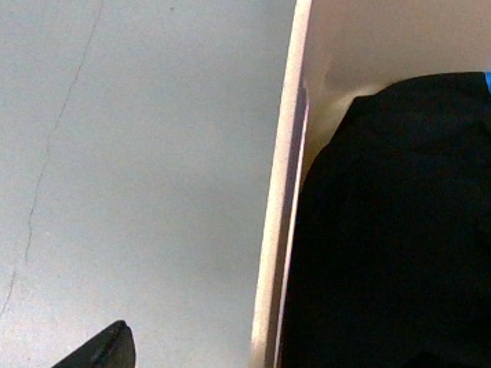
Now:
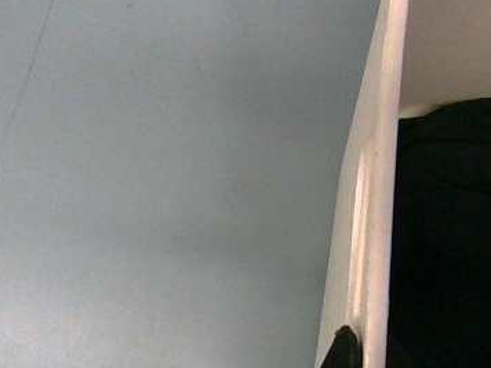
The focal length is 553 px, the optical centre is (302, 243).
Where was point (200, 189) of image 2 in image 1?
[229, 178]
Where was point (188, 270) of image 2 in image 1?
[216, 251]
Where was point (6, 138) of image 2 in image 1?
[56, 129]
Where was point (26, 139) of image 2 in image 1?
[74, 130]
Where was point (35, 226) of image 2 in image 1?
[79, 208]
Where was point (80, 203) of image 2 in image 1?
[120, 188]
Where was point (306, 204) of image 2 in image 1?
hidden
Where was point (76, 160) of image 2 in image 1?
[118, 150]
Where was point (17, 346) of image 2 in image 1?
[60, 315]
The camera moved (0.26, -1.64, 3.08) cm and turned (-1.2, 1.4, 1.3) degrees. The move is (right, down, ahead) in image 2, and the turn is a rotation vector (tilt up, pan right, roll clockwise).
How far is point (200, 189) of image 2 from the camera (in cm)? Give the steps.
Match in image 1: (229, 178)
Lens distortion: small
Without the rotation = (229, 178) rotated by (1.2, -1.4, -1.3) degrees = (213, 168)
Parallax in y = 168 - 189 = -21 px
Pixels from centre = 168 - 243 = -75 px
Depth = (focal length · move down - pixels from centre · move ahead) / parallax = (553 · (-1.64) - (-75) · 3.08) / (-21) = (-906.92 - (-231)) / (-21) = -675.92 / (-21) = 32.2 cm
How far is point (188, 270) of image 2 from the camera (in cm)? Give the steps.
Match in image 1: (216, 251)
Lens distortion: small
Without the rotation = (216, 251) rotated by (1.2, -1.4, -1.3) degrees = (202, 242)
Parallax in y = 242 - 270 = -28 px
Pixels from centre = 242 - 243 = -1 px
Depth = (focal length · move down - pixels from centre · move ahead) / parallax = (553 · (-1.64) - (-1) · 3.08) / (-28) = (-906.92 - (-3.08)) / (-28) = -903.84 / (-28) = 32.3 cm
